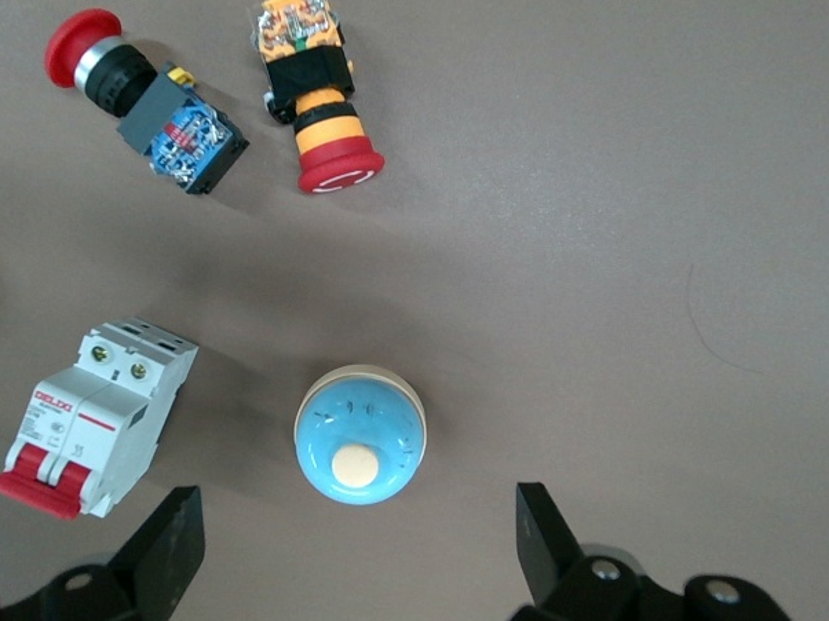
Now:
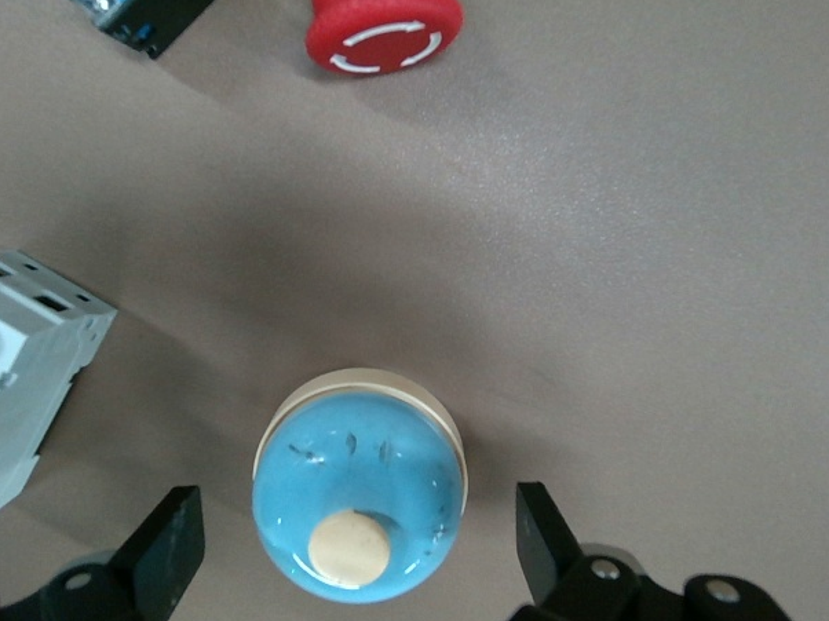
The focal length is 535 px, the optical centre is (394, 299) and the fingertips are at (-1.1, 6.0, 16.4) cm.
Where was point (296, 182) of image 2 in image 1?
[301, 255]
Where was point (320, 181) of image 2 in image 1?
[315, 253]
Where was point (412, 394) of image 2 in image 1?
[385, 376]
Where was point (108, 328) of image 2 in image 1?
[194, 358]
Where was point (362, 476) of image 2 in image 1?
[358, 424]
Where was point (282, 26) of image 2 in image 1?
[281, 165]
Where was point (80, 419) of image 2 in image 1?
[182, 417]
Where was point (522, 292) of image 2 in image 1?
[446, 306]
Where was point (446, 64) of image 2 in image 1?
[380, 179]
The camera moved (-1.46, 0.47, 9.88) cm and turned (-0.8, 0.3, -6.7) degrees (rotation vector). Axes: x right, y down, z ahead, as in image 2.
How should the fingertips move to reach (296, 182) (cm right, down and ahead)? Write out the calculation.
Match in image 1: (301, 255)
Lens distortion: small
Without the rotation = (301, 255) rotated by (0.8, -0.3, 6.7) degrees = (304, 237)
Shift in y = 237 - 182 = 55 px
Pixels from centre = 237 - 299 = -62 px
Depth = (focal length × move down - pixels from centre × move ahead) / shift = (535 × 0.47 - (-62) × 9.88) / 55 = (251.45 - (-612.56)) / 55 = 864.01 / 55 = 15.7 cm
Right of the camera = (x - centre x) × depth / focal length = (296 - 394) × 15.7 / 535 = -2.9 cm
Down from the camera = (y - centre y) × depth / focal length = (182 - 299) × 15.7 / 535 = -3.4 cm
Offset = (right, down, depth) - fingertips = (-2.9, -3.4, 15.7) - (-1.1, 6.0, 16.4) = (-1.8, -9.4, -0.7) cm
Between the fingers? no
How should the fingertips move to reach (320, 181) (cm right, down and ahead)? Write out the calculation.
Match in image 1: (315, 253)
Lens distortion: small
Without the rotation = (315, 253) rotated by (0.8, -0.3, 6.7) degrees = (318, 236)
Shift in y = 236 - 181 = 55 px
Pixels from centre = 236 - 299 = -63 px
Depth = (focal length × move down - pixels from centre × move ahead) / shift = (535 × 0.47 - (-63) × 9.88) / 55 = (251.45 - (-622.44)) / 55 = 873.89 / 55 = 15.9 cm
Right of the camera = (x - centre x) × depth / focal length = (320 - 394) × 15.9 / 535 = -2.2 cm
Down from the camera = (y - centre y) × depth / focal length = (181 - 299) × 15.9 / 535 = -3.5 cm
Offset = (right, down, depth) - fingertips = (-2.2, -3.5, 15.9) - (-1.1, 6.0, 16.4) = (-1.1, -9.5, -0.5) cm
Between the fingers? no
